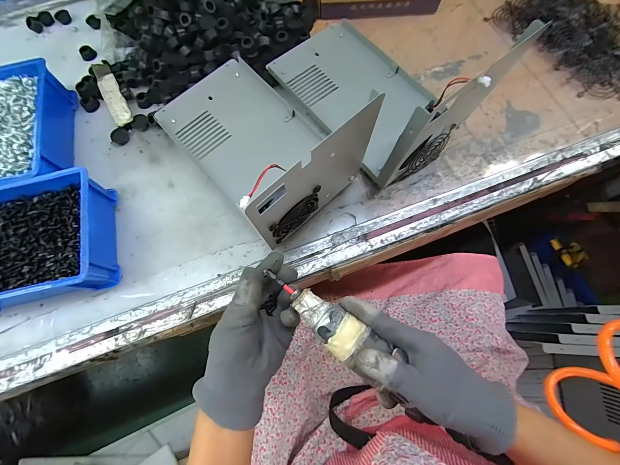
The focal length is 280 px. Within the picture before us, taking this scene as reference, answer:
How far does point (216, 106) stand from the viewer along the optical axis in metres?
0.417

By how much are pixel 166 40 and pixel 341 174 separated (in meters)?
0.344

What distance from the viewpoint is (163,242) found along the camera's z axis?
0.385m

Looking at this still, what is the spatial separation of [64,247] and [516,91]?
668 mm

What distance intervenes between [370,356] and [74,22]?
71.9cm

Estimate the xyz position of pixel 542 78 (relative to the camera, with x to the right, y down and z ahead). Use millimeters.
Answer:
(356, -236, 432)

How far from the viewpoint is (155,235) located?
38.8cm

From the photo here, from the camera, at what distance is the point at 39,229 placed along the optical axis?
35.7 centimetres

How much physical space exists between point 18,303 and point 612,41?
912 mm

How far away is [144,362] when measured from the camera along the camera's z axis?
41.73 inches

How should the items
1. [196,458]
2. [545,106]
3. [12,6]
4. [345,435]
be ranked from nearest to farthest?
[196,458] < [345,435] < [545,106] < [12,6]

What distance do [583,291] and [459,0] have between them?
674 millimetres

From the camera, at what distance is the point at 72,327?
359 millimetres

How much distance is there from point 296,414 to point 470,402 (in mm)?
234

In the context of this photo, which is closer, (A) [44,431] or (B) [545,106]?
(B) [545,106]

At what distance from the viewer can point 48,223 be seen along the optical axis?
360mm

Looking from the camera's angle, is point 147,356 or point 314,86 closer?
point 314,86

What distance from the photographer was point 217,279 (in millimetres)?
367

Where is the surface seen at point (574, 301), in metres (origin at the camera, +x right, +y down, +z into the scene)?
(0.589, 0.154, 0.629)

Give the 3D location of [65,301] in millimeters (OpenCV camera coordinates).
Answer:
(-318, 90, 367)

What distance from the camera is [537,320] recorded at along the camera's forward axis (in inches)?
22.15

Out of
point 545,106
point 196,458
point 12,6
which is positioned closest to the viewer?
point 196,458

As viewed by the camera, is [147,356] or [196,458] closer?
[196,458]
